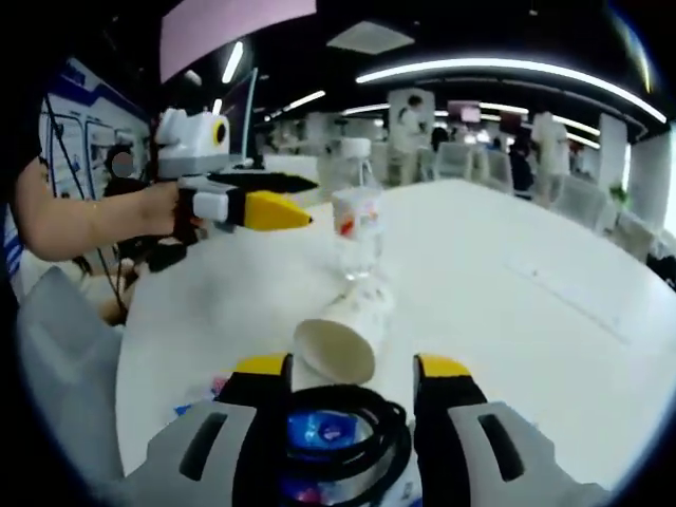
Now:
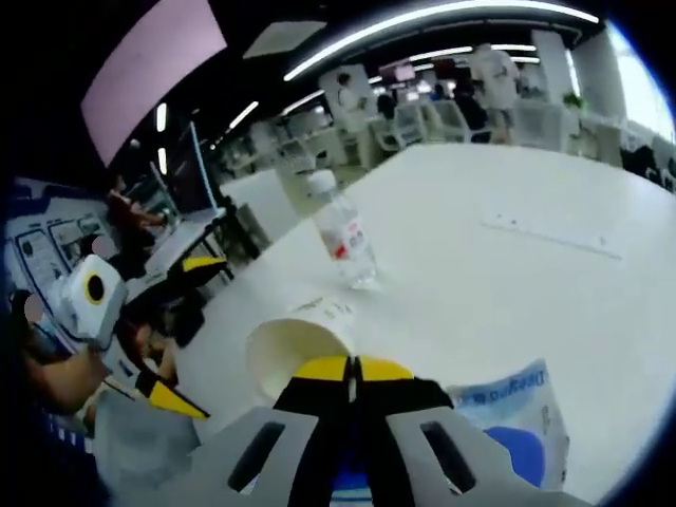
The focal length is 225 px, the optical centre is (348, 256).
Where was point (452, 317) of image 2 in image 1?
[445, 345]
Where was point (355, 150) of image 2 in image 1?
[397, 171]
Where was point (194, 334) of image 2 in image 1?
[170, 265]
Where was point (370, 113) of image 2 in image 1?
[424, 142]
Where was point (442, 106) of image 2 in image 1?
[494, 157]
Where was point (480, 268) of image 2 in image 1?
[490, 306]
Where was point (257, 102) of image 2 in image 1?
[323, 93]
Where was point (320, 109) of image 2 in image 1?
[380, 122]
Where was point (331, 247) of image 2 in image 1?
[338, 218]
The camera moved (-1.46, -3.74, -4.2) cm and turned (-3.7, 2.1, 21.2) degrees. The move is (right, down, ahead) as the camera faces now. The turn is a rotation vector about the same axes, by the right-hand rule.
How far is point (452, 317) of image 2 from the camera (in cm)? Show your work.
Match in image 1: (445, 345)
Lens distortion: too large to triangulate
Depth by eye ≈ 24.5 cm
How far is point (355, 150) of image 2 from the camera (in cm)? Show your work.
Match in image 1: (397, 171)
Lens distortion: too large to triangulate
Depth by eye ≈ 350.5 cm
